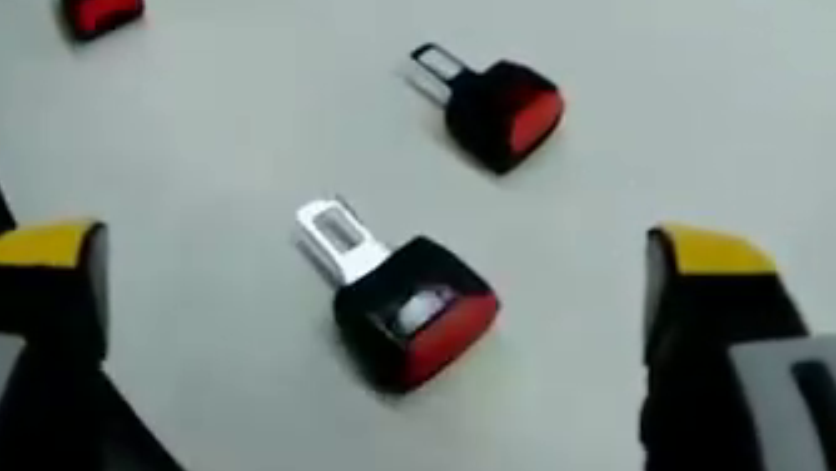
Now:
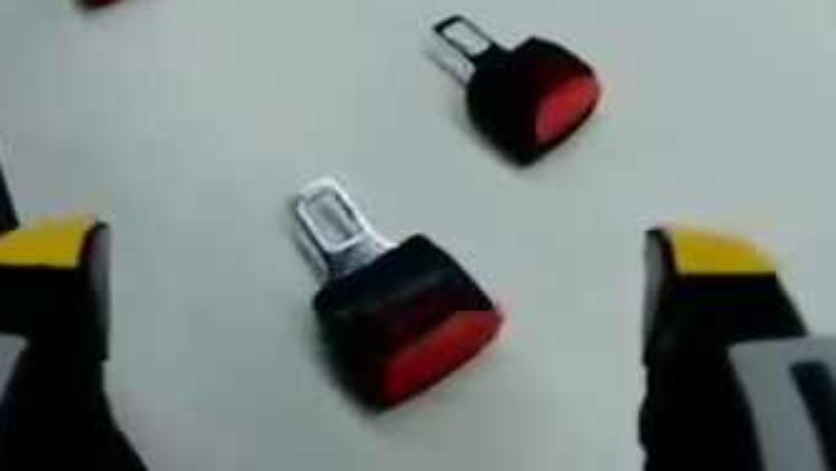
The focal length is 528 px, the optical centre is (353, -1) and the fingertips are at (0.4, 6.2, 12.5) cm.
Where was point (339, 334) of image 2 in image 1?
[356, 331]
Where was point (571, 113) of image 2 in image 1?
[541, 127]
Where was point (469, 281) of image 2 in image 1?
[471, 274]
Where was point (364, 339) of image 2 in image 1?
[381, 332]
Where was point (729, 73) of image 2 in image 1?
[680, 87]
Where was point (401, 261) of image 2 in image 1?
[407, 261]
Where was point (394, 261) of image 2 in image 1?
[400, 261]
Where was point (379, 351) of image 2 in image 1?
[394, 342]
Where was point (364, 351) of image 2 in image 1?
[380, 344]
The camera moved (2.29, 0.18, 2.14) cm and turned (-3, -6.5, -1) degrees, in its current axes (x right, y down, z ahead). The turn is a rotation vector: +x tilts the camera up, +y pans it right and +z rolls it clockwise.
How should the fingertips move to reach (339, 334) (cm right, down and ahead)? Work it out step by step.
Same point in image 1: (356, 331)
Lens distortion: large, but it has little effect on this depth
Corrected for the turn = (356, 331) rotated by (3, 6.5, 1) degrees = (410, 296)
Disparity in x = 410 − 339 = 71 px
Pixels from centre = 410 − 353 = 57 px
Depth = (focal length × move right − pixels from centre × move ahead) ÷ disparity = (528 × 2.29 − 57 × 2.14) ÷ 71 = (1209.12 − 121.98) ÷ 71 = 1087.14 ÷ 71 = 15.3 cm
Right of the camera ≈ -0.5 cm
Down from the camera ≈ 11.3 cm
Offset = (right, down, depth) − fingertips = (-0.5, 11.3, 15.3) − (0.4, 6.2, 12.5) = (-0.9, 5.1, 2.8) cm
Between the fingers? no
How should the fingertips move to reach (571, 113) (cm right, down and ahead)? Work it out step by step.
Same point in image 1: (541, 127)
Lens distortion: too large to triangulate
Depth ≈ 21.4 cm
Right of the camera ≈ 9.6 cm
Down from the camera ≈ 5.0 cm
Offset = (right, down, depth) − fingertips = (9.6, 5.0, 21.4) − (0.4, 6.2, 12.5) = (9.2, -1.2, 8.9) cm
Between the fingers? no
